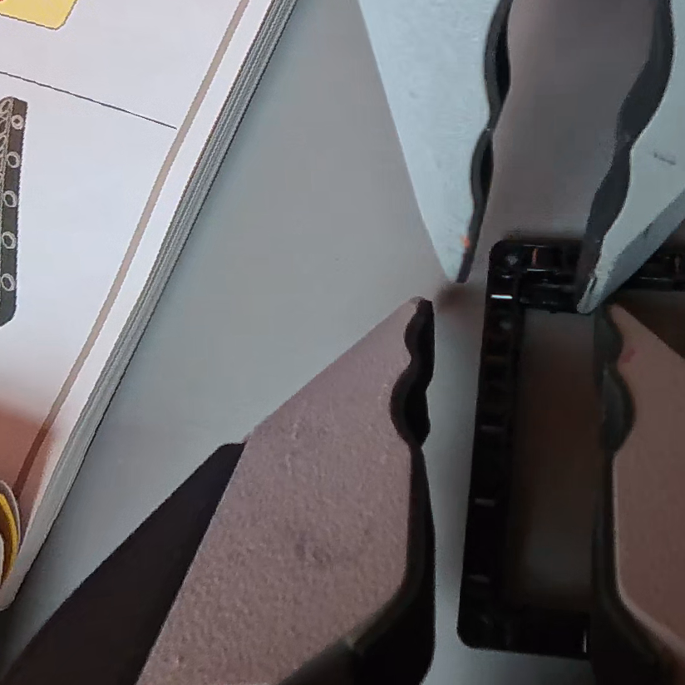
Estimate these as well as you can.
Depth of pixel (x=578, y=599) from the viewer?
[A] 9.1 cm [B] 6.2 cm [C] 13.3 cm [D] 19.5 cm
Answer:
C
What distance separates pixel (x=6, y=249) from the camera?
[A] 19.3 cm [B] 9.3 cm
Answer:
A
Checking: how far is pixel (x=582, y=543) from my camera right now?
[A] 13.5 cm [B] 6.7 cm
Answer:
A
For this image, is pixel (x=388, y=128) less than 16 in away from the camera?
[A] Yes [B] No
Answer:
A
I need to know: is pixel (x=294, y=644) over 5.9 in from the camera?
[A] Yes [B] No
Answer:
B
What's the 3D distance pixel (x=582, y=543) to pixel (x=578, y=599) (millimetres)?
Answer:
12 mm
